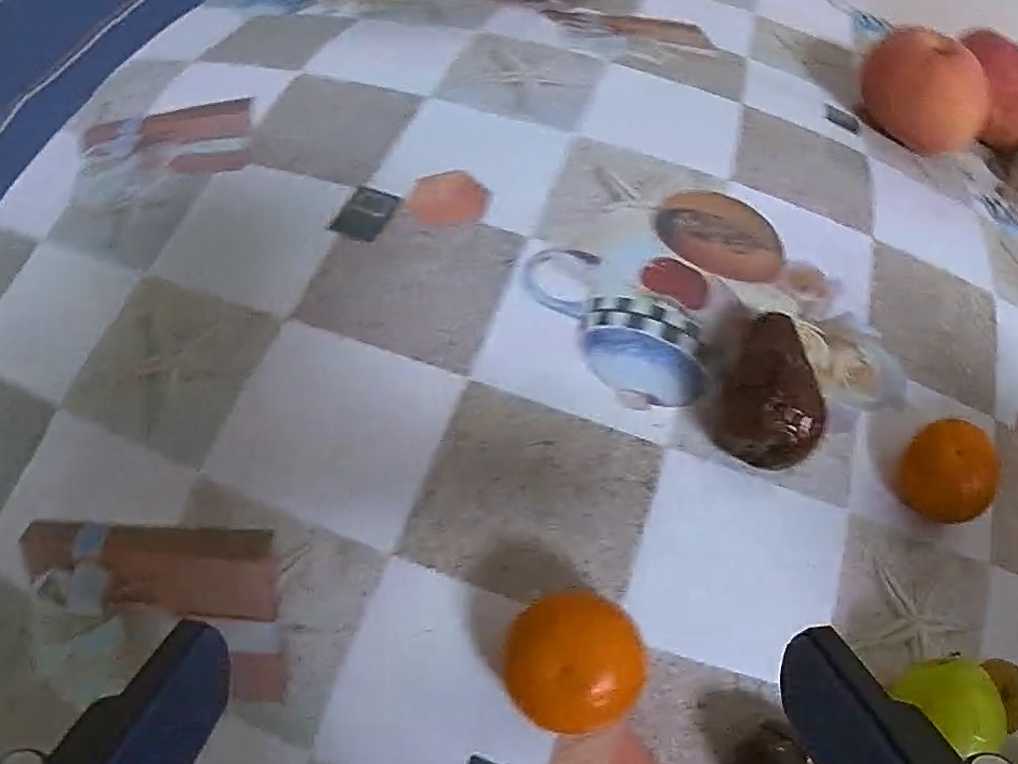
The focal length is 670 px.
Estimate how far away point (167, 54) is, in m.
0.28
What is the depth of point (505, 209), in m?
0.24
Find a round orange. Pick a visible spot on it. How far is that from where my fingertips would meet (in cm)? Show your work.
Where the fingertips would meet: pixel (497, 603), depth ≈ 13.1 cm
Round orange: pixel (574, 649), depth ≈ 14.8 cm
Ahead = object depth - fingertip depth = 14.8 - 13.1 = 1.7 cm
Right of the fingertips ≈ 1.8 cm
Down from the fingertips ≈ 1.6 cm
Straight-line distance = sqrt(ahead^2 + right^2 + down^2) = sqrt(1.7^2 + 1.8^2 + 1.6^2) = 2.9 cm
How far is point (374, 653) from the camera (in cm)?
17.3
